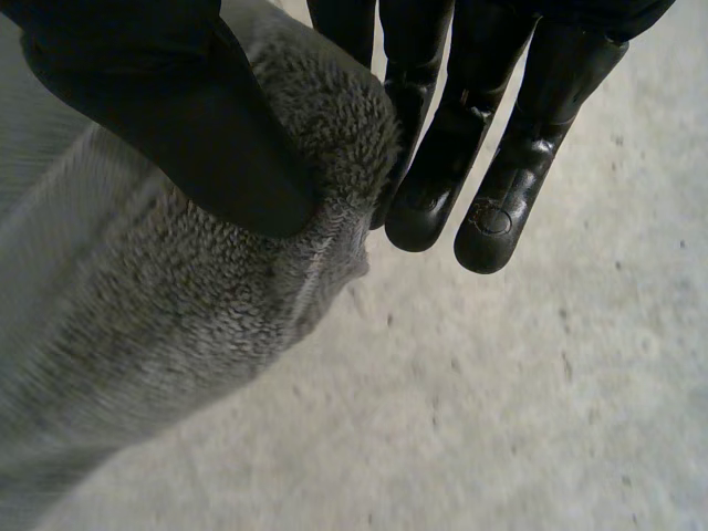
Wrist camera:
Question: How far does the camera sit from the point at [551, 287] in millimetres? Roughly is fine.
Answer: 639

Question: Less than 870 mm between the lens and the point at [636, 378]? (Y/N)
Answer: Y.

Question: How far from the camera would you say the point at [498, 301] is in millimetres? Roughly is fine.
Answer: 619

Question: Do you think the point at [339, 378] or the point at [547, 216] is closer to the camera?
Answer: point at [339, 378]

